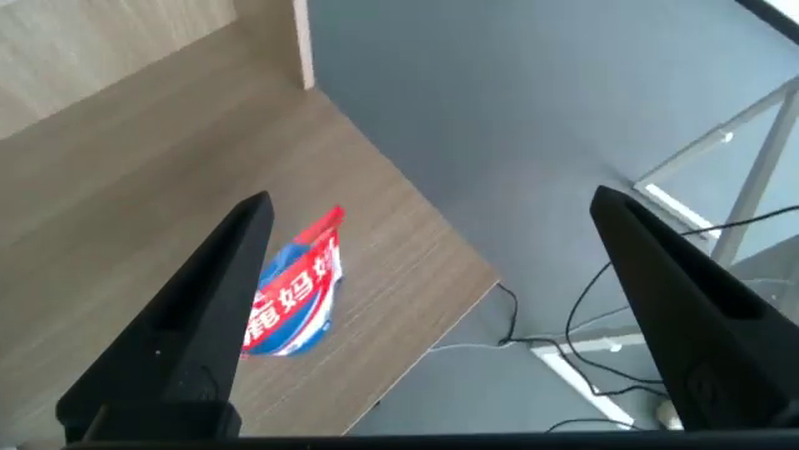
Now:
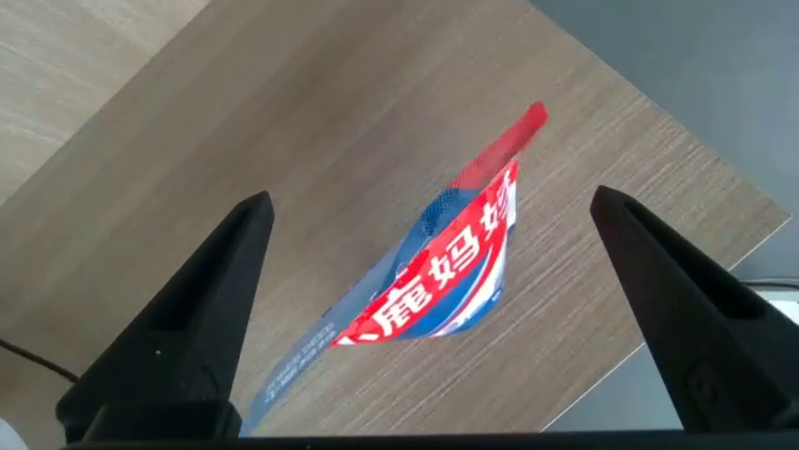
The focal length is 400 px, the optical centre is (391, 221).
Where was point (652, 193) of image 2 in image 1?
[429, 262]
